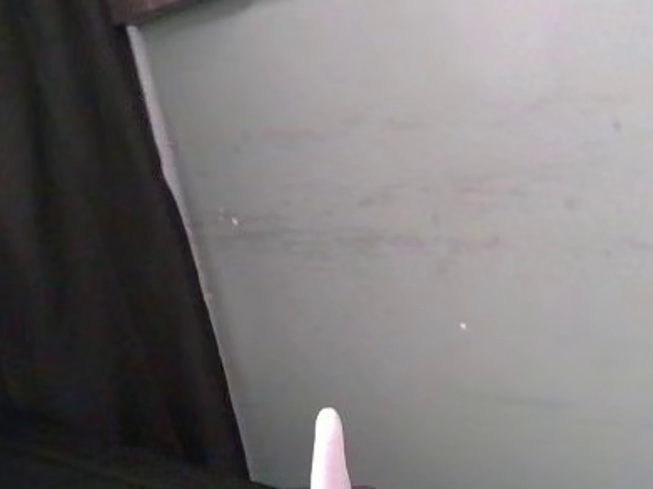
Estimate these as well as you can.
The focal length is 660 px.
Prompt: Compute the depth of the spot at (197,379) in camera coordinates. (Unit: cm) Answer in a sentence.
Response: The spot at (197,379) sits 98.7 centimetres from the camera.

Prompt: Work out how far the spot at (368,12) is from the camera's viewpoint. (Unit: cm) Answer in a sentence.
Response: The spot at (368,12) sits 72.6 centimetres from the camera.

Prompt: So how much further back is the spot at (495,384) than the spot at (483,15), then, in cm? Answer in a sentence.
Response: With the spot at (483,15) set to zero depth, the spot at (495,384) sits at 11.5 centimetres.

